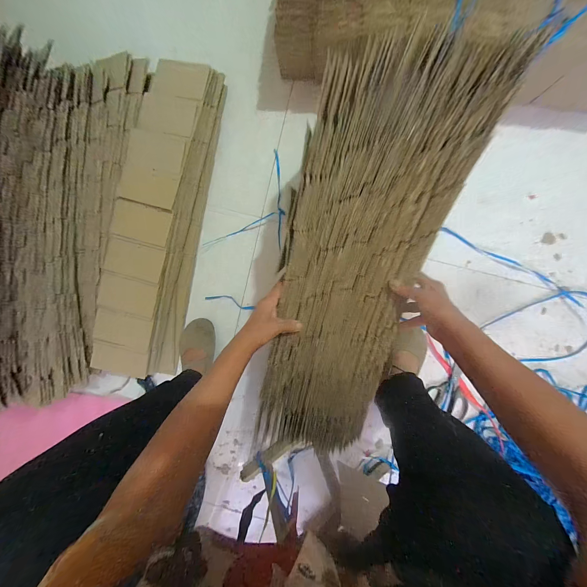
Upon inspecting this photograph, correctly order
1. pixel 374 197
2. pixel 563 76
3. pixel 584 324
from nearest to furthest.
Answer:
pixel 374 197
pixel 563 76
pixel 584 324

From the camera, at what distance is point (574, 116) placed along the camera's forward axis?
1.773ft

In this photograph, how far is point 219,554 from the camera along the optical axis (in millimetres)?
237

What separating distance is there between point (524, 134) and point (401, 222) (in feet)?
1.58

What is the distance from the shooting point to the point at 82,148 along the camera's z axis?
0.55 m

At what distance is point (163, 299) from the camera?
23.59 inches

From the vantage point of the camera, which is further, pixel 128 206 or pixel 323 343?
pixel 128 206

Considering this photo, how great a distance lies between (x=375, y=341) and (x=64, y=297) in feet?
2.21

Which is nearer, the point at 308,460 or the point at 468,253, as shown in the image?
the point at 468,253

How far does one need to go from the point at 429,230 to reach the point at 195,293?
0.55 m

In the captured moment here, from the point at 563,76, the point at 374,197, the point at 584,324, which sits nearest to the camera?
the point at 374,197

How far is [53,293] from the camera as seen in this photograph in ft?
1.77

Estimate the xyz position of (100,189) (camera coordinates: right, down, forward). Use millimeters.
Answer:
(-449, -242, 577)

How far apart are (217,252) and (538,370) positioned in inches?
33.76

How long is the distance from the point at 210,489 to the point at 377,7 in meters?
1.14

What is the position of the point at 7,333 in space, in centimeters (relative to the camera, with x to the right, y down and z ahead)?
(-58.1, 8.2, 50.3)

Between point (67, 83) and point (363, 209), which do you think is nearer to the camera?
point (363, 209)

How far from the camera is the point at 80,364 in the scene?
597 millimetres

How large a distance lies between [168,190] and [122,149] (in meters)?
0.12

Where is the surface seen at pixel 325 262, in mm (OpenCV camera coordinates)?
(55, -54, 432)

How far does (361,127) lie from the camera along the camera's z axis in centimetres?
38.2

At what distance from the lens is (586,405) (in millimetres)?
608

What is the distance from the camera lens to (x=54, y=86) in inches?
19.77
